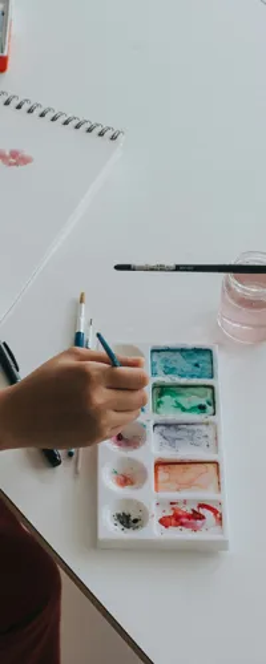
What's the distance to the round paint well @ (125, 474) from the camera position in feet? 4.0
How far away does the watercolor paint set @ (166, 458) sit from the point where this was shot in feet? 4.0
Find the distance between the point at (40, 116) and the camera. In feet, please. 4.8
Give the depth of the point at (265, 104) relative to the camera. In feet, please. 5.1
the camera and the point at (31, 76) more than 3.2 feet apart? Yes
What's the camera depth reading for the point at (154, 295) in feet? 4.5
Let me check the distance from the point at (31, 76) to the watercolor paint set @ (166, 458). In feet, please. 1.7
